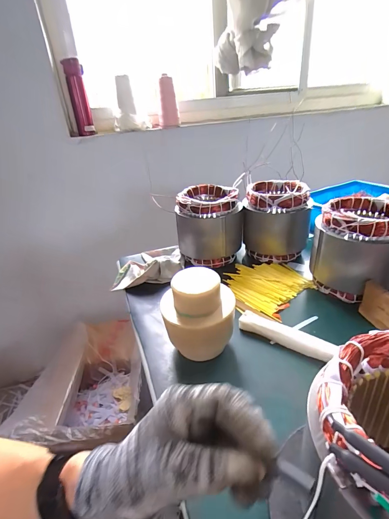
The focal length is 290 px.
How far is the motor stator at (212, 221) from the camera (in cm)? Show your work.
Edge pixels: (211, 184), (211, 267)
True size ≈ 20.5 cm
Size in the image = 267 - 184 = 83 px
Depth = focal length × true size / size in the image = 290 × 20.5 / 83 = 71.6 cm
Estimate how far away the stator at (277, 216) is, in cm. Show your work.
Edge pixels: (277, 180), (277, 263)
True size ≈ 20.2 cm
Size in the image = 263 - 180 = 83 px
Depth = focal length × true size / size in the image = 290 × 20.2 / 83 = 70.6 cm
